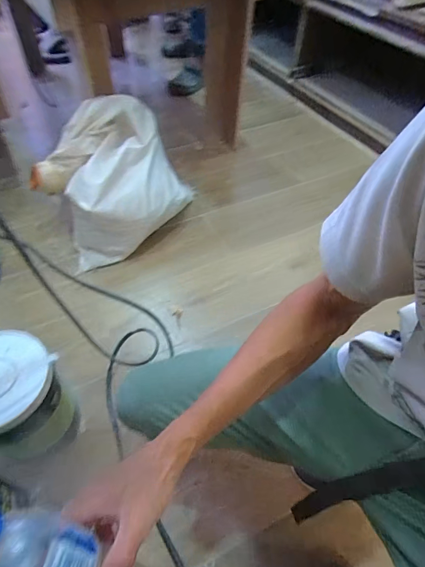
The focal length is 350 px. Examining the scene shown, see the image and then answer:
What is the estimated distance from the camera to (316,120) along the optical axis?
157.8 cm

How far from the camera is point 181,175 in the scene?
1292 mm

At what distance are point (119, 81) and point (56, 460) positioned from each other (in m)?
1.89

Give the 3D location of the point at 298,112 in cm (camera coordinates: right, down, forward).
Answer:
(37.4, -74.4, 162.2)

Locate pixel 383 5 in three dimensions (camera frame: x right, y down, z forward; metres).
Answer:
(0.553, -0.898, 1.241)

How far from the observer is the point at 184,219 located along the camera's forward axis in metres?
1.10

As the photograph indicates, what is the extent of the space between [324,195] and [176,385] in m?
0.93

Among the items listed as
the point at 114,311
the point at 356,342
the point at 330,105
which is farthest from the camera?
the point at 330,105

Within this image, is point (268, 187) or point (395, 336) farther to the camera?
point (268, 187)

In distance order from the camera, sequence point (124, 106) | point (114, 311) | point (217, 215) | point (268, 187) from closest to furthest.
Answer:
point (114, 311)
point (124, 106)
point (217, 215)
point (268, 187)

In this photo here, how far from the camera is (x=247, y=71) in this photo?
1.77m

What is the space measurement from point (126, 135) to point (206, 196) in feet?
1.04

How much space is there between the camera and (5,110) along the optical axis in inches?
47.91

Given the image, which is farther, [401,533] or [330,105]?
[330,105]

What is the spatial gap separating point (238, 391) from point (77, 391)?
48.6 centimetres

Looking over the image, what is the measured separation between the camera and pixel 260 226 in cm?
111.4

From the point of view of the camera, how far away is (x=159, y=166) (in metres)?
1.00

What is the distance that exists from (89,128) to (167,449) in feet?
3.03

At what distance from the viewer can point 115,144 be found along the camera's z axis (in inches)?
38.97

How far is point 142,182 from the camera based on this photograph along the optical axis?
97.0cm

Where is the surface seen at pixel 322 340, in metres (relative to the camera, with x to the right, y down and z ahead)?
(0.121, 0.065, 0.390)

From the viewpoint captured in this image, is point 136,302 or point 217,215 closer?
point 136,302

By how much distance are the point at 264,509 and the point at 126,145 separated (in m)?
0.94
